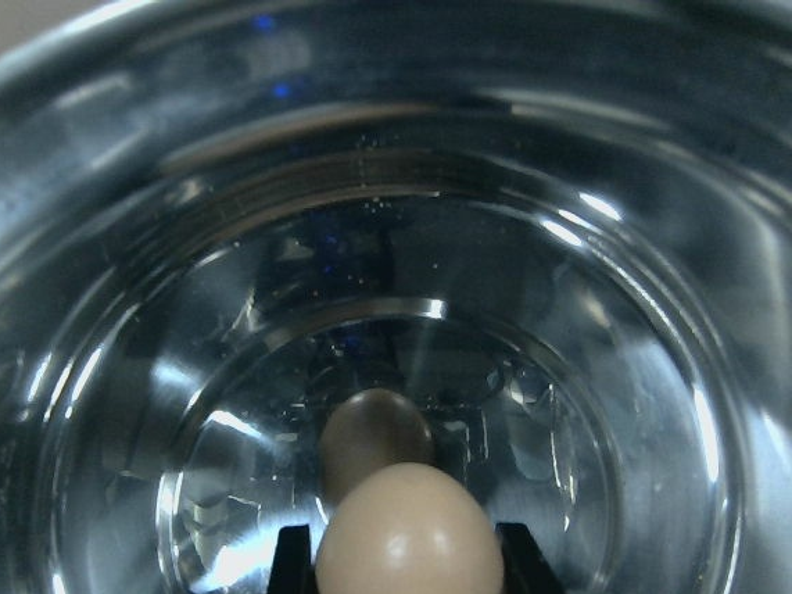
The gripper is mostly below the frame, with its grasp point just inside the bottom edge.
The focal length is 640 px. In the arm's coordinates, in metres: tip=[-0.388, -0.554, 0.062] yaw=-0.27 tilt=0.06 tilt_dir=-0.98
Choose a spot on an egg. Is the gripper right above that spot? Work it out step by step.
Egg: at (408, 568)
Spot straight below the gripper: (401, 565)
Offset right in the image ≈ -0.003 m
Offset up in the image ≈ 0.017 m
Image right, in the arm's axes = (cos(yaw), sin(yaw)) = (cos(-0.27), sin(-0.27)) = (0.964, -0.267)
Image up, in the arm's axes = (-sin(yaw), cos(yaw)) = (0.267, 0.964)
Move = offset right × image right + offset up × image up = -0.003 × (0.964, -0.267) + 0.017 × (0.267, 0.964) = (0.002, 0.017) m
Goal = tip + move = (-0.388, -0.554) + (0.002, 0.017) = (-0.386, -0.537) m
Distance to move = √(0.002² + 0.017²) = 0.017 m
Lined up (within 0.02 m)? 0.017 < 0.02, so yes
